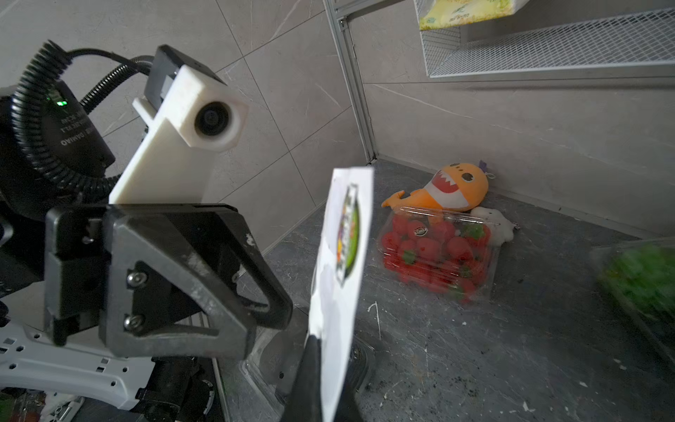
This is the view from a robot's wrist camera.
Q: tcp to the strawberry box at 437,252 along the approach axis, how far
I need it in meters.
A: Around 0.298 m
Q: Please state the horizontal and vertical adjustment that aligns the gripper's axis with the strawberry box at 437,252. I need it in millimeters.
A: Right: 204 mm, down: 170 mm
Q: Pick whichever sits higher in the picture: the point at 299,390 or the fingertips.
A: The fingertips
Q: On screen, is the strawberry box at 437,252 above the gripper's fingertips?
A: Yes
